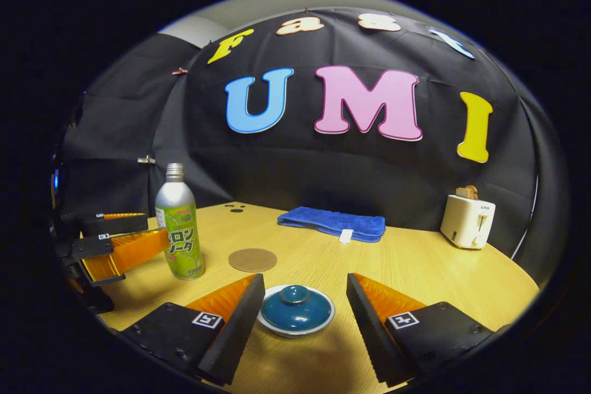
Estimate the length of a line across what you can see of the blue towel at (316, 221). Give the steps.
True size ≈ 37.1 cm
Edge pixels: (278, 216), (384, 230)
Apparent size = √((384 - 278)² + (230 - 216)²) = 107 px
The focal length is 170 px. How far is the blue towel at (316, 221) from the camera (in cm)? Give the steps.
Depth = focal length × true size / apparent size = 170 × 37.1 / 107 = 58.9 cm
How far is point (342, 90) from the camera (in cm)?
50.4
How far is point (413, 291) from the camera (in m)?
0.222
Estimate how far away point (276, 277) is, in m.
0.274
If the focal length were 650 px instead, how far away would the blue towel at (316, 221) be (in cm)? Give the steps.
Depth = focal length × true size / apparent size = 650 × 37.1 / 107 = 225.4 cm
